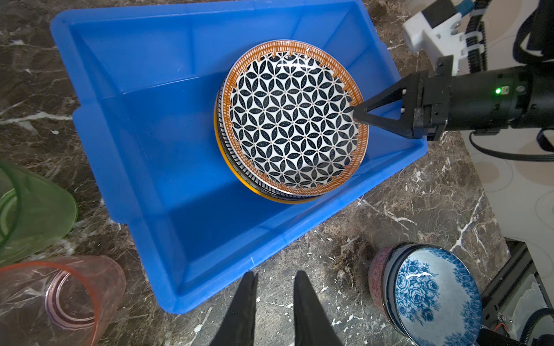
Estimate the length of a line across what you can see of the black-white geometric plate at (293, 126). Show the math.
Actual size ≈ 20.3 cm
Opposite edges: (273, 40), (305, 199)
Size in pixels = √((305 − 273)² + (199 − 40)²) = 162 px
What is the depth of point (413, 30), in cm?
23.4
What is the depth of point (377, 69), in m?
0.29
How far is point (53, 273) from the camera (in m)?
0.19
